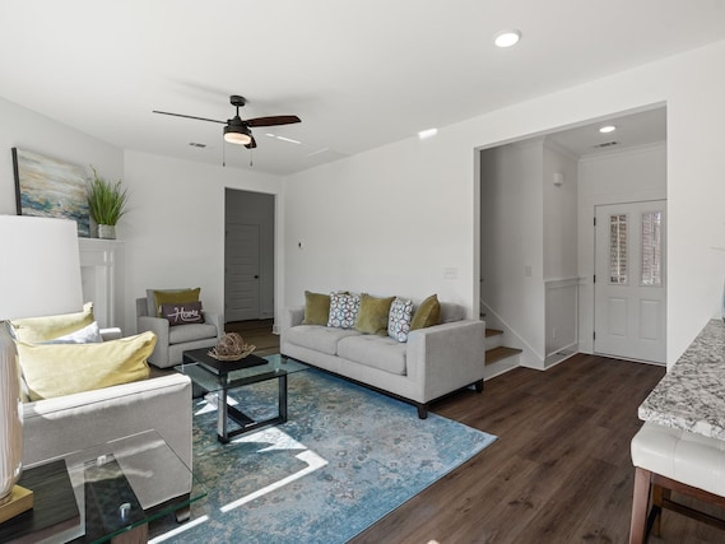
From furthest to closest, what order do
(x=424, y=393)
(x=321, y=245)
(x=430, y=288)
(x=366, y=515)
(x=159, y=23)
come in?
(x=321, y=245)
(x=430, y=288)
(x=424, y=393)
(x=159, y=23)
(x=366, y=515)

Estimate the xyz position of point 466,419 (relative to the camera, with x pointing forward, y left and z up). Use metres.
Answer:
(3.06, -0.83, -1.17)

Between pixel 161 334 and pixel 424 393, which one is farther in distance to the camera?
pixel 161 334

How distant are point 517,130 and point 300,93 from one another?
1941mm

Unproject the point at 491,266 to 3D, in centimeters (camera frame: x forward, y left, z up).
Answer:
(497, -167, 7)

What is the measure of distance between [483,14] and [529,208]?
2.81 meters

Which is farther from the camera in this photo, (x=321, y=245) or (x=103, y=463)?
(x=321, y=245)

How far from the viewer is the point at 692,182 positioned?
2478 mm

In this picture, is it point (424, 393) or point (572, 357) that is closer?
point (424, 393)

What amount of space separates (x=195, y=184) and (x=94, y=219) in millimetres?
1415

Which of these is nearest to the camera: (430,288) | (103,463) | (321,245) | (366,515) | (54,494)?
(54,494)

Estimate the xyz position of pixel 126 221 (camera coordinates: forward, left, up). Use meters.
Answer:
(5.08, 2.97, 0.65)

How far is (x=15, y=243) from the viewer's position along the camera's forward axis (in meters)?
1.14

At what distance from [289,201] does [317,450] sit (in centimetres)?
462

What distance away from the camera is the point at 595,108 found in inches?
116

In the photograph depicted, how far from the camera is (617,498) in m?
2.03

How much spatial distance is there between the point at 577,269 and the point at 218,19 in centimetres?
489

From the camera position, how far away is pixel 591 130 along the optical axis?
13.3ft

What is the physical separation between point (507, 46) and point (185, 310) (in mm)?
4330

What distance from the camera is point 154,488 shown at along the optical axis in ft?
4.34

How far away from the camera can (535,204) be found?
4492 mm

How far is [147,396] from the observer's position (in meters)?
1.79

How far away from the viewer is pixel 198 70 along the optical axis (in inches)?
117
